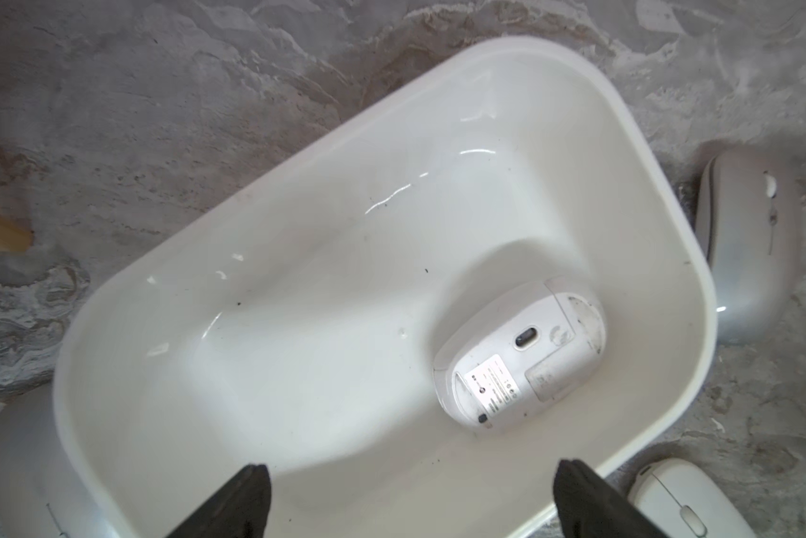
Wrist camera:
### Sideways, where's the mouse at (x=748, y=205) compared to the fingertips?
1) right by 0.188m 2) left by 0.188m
1

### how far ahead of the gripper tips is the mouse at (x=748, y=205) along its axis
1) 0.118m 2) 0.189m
1

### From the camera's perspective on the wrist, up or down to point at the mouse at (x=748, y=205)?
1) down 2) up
2

